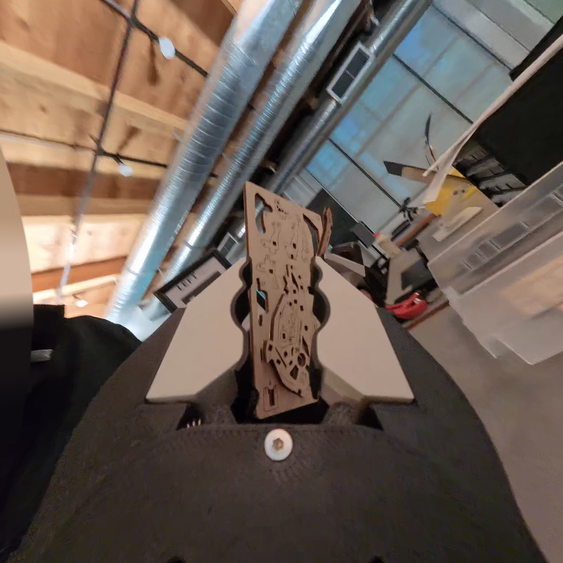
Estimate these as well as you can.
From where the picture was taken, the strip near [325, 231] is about 20 cm away.
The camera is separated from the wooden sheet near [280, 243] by 16 cm.
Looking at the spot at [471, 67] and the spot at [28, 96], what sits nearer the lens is the spot at [28, 96].
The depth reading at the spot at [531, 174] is 42 cm.
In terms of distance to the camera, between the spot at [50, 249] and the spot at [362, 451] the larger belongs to the spot at [50, 249].
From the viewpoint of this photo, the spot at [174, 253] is 468 cm away.
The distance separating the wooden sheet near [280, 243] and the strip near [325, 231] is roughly 6 cm.
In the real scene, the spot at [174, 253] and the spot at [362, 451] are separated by 513 cm, point to point.
